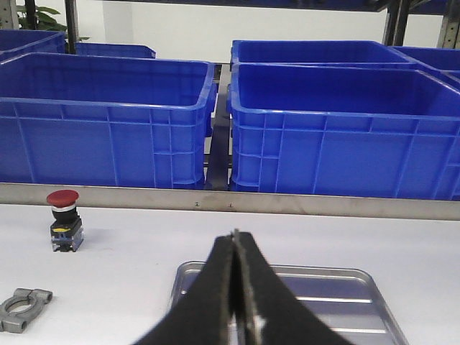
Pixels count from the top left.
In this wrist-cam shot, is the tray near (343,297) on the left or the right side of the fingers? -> Right, as far as I can tell.
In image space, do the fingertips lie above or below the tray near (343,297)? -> The fingertips appear above the tray near (343,297) in the camera image.
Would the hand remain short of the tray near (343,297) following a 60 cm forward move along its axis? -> No
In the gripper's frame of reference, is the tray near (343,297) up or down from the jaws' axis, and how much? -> Jog 21.3 cm down.
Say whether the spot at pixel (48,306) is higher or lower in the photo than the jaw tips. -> The spot at pixel (48,306) is lower in the photo.
